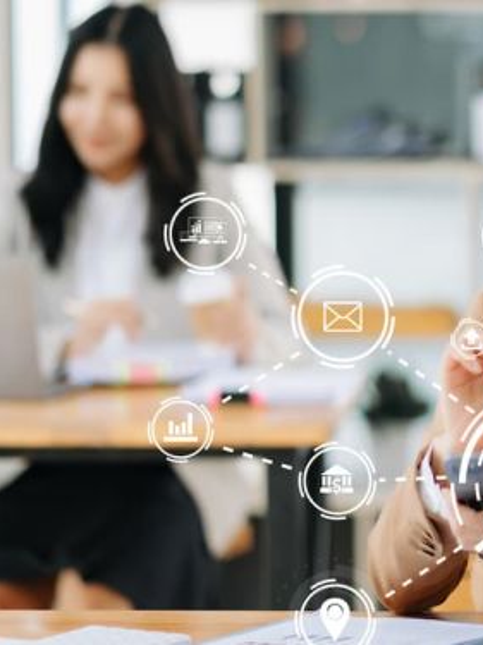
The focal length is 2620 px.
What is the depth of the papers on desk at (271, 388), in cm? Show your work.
Endpoints: (184, 386), (360, 386)
True size ≈ 21.6 cm
Size in pixels = 360 − 184 = 176 px
Distance from the camera = focal length × true size / size in pixels = 2620 × 21.6 / 176 = 321.5 cm
